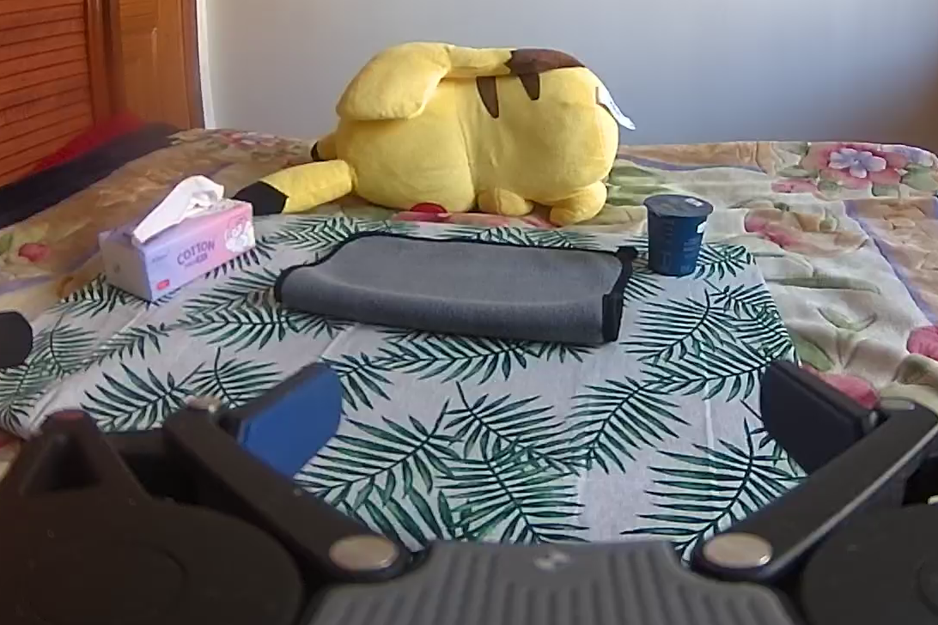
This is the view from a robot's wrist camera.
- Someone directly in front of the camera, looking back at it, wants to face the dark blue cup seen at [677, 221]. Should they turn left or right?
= left
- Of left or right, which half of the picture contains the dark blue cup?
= right
